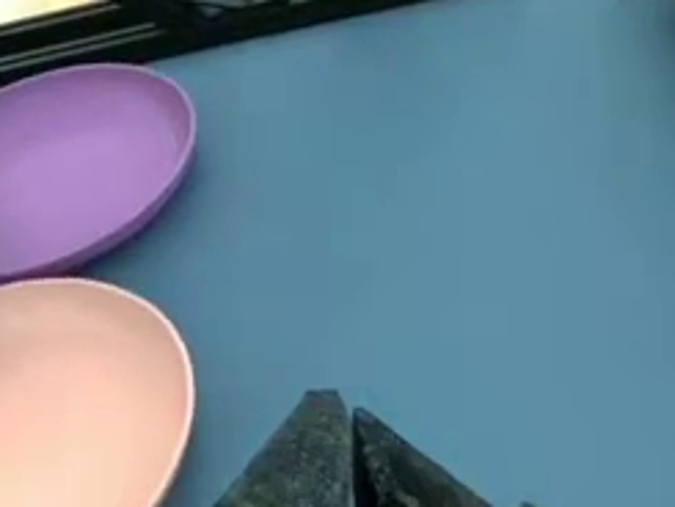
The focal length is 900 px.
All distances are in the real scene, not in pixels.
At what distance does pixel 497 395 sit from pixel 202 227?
188mm

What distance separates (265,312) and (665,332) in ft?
0.58

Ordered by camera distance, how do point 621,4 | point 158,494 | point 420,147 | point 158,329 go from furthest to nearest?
point 621,4 → point 420,147 → point 158,329 → point 158,494

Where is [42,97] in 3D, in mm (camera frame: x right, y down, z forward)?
(-194, -102, 570)

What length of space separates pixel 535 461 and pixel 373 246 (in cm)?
14.0

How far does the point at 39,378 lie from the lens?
0.41m

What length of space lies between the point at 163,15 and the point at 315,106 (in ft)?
0.46

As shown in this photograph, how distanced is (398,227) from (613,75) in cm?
16.0

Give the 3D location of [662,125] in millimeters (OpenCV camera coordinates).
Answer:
(165, -65, 477)

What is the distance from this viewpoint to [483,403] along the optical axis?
0.37 m

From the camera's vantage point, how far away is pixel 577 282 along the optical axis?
411 millimetres

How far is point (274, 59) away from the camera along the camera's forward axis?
587 millimetres

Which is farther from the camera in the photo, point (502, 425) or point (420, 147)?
point (420, 147)

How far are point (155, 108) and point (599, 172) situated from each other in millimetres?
259

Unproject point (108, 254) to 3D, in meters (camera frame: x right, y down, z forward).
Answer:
(-0.125, 0.001, 0.476)

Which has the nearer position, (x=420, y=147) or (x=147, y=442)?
(x=147, y=442)

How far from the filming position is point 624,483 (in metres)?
0.34

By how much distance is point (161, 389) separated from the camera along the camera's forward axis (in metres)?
0.38

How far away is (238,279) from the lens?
44.6 cm

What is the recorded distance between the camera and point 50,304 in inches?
16.68

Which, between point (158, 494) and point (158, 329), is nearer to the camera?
point (158, 494)

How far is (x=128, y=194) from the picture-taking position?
505 millimetres

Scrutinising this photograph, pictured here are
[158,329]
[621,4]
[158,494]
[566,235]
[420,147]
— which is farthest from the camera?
[621,4]
